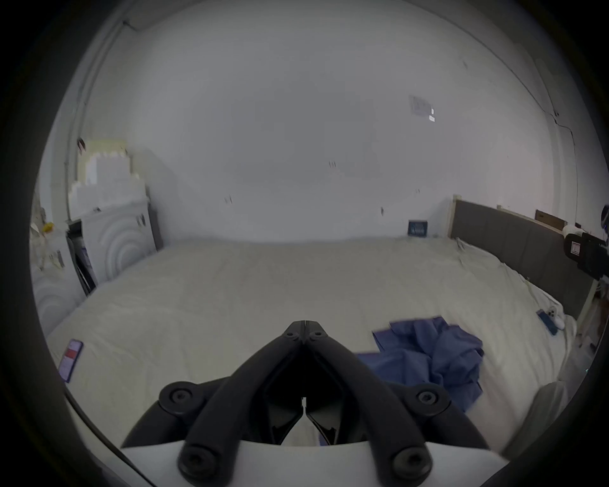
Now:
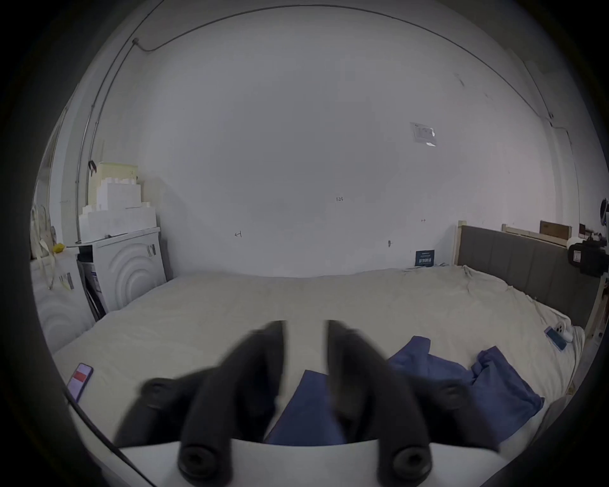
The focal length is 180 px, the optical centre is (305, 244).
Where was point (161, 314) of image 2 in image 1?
[150, 282]
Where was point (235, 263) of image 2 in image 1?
[225, 230]
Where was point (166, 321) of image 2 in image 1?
[155, 288]
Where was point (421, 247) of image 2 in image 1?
[414, 217]
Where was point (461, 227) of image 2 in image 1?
[456, 201]
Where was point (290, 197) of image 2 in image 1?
[281, 161]
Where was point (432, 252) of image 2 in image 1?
[425, 223]
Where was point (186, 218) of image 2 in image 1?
[176, 186]
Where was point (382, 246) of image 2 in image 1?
[374, 213]
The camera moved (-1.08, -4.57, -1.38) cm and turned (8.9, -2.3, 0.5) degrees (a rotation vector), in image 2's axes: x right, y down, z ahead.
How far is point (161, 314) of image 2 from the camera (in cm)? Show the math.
In image 1: (150, 282)
Lens distortion: too large to triangulate
Estimated depth ~ 55.5 cm
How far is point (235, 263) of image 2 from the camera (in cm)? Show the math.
In image 1: (225, 230)
Lens distortion: small
Corrected for the turn = (225, 230) rotated by (-8.9, 2.3, -0.5) degrees = (233, 259)
Disparity in y = 259 - 263 = -4 px, too small to triangulate
Estimated depth ~ 114.9 cm
